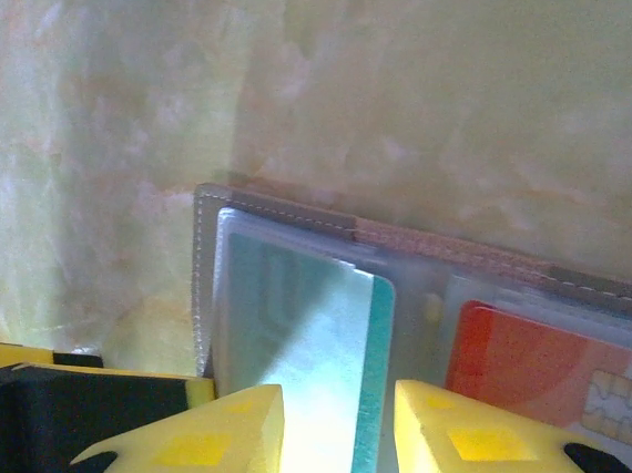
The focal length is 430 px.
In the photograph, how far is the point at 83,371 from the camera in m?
0.096

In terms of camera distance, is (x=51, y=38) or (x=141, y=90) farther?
(x=51, y=38)

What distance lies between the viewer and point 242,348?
0.434 ft

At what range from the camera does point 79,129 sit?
0.193 meters

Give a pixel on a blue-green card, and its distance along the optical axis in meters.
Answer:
[306,345], 0.116 meters

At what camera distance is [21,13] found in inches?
8.57

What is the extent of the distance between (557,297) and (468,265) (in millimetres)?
19

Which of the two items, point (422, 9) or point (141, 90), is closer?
point (422, 9)

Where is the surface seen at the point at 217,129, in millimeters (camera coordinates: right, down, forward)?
(-31, -34, 137)

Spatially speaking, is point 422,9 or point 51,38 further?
point 51,38

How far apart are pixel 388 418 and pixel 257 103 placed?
3.62 inches

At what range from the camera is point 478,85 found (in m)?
0.087

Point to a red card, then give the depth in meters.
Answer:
[517,356], 0.081 meters

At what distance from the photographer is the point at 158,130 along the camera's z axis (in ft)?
0.515

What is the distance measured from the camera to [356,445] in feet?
0.362

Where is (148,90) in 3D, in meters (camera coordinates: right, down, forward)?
(-0.061, -0.053, 0.158)

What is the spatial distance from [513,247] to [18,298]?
0.936 feet

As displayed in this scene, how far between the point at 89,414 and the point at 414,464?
0.224ft

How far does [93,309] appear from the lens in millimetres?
204
